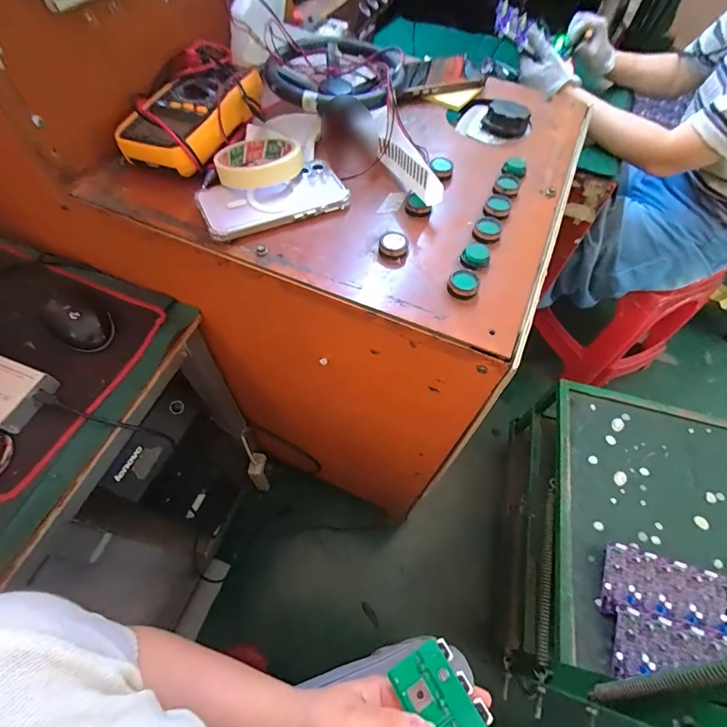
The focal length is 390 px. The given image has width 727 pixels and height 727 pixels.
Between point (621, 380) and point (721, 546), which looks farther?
point (621, 380)

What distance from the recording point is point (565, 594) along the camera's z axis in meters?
0.646

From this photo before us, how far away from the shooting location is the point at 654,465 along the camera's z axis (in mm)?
780

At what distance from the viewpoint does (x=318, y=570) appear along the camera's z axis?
1.000 meters

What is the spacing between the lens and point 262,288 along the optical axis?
0.416 meters

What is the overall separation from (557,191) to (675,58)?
0.832 m

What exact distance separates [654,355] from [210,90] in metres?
1.380

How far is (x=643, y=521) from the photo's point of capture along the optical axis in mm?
722

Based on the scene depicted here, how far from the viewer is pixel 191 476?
735 millimetres

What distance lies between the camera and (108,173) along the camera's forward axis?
1.461 ft

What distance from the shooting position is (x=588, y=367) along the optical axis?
1192mm

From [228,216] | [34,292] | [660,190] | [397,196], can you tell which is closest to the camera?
[228,216]

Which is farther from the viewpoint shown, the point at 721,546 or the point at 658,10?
the point at 658,10

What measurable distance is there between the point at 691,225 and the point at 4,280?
1.262 metres

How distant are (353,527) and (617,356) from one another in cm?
91.3

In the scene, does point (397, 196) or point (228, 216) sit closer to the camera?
point (228, 216)

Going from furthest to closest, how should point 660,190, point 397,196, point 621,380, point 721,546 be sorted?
1. point 621,380
2. point 660,190
3. point 721,546
4. point 397,196

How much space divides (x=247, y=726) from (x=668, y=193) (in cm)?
119.2

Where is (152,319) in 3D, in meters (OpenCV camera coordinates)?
(-0.272, -0.056, 0.506)

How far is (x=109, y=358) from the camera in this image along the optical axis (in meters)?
0.484

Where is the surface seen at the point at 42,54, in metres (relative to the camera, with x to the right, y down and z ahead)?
(-0.329, -0.317, 0.401)

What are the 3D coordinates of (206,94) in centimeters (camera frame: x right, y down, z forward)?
(-18.4, -31.5, 45.8)

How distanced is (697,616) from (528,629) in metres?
0.264
